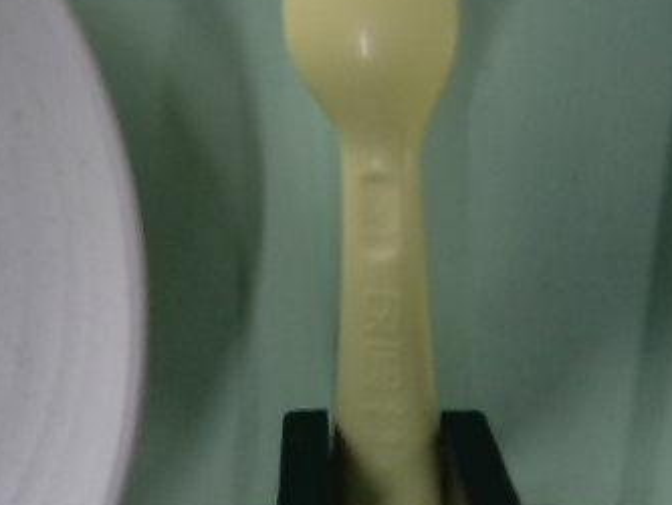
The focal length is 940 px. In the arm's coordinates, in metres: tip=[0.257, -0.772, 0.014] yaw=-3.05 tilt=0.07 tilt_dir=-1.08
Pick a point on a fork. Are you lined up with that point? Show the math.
Fork: at (372, 49)
Going straight down, the gripper lands at: (384, 472)
Error right in the picture ≈ 0.000 m
Error up in the picture ≈ 0.071 m
Picture right, in the arm's axes = (cos(yaw), sin(yaw)) = (cos(-3.05), sin(-3.05)) = (-0.996, -0.091)
Picture up, in the arm's axes = (-sin(yaw), cos(yaw)) = (0.091, -0.996)
Move = error right × picture right + error up × picture up = 0.000 × (-0.996, -0.091) + 0.071 × (0.091, -0.996) = (0.006, -0.071) m
New position = tip + move = (0.257, -0.772) + (0.006, -0.071) = (0.263, -0.843) m
Distance to move = √(0.006² + (-0.071)²) = 0.071 m
Lined up (within 0.02 m)? 0.071 ≥ 0.02, so no
